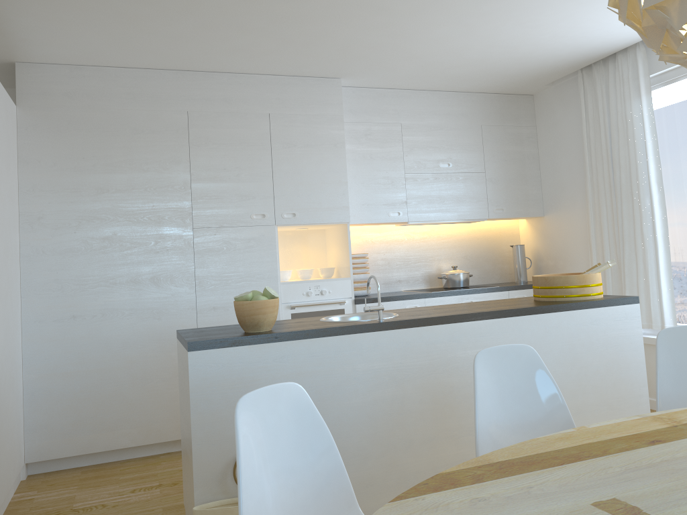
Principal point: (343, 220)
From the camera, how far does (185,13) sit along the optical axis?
3370 millimetres

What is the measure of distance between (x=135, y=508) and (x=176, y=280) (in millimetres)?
1496

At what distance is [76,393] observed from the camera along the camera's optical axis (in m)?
3.88

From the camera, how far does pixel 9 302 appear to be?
3.45 meters

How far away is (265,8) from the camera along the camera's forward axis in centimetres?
338

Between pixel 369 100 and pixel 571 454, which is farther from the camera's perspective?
pixel 369 100

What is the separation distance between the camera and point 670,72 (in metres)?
4.27

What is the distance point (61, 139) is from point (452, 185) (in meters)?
3.11

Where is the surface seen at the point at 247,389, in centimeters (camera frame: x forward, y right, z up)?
(249, -40, -71)

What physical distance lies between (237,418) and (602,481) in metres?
0.87

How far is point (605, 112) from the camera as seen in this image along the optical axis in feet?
15.4

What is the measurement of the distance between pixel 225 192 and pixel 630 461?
3.41 metres

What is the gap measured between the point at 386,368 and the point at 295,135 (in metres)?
2.34

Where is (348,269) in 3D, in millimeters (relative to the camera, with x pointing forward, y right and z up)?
(4664, 40, -387)

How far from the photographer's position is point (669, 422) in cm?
166

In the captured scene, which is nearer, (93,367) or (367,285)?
(367,285)

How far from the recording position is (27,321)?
3.82 metres

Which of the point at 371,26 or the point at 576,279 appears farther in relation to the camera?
the point at 371,26

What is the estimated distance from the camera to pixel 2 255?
10.9ft

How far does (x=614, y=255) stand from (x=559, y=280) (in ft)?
5.43

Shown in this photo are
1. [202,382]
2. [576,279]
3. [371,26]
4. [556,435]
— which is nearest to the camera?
[556,435]

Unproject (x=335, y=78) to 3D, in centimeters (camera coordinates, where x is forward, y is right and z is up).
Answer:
(472, -6, 113)

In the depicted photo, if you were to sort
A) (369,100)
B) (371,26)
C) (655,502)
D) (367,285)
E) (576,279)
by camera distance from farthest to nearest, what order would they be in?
1. (369,100)
2. (371,26)
3. (576,279)
4. (367,285)
5. (655,502)
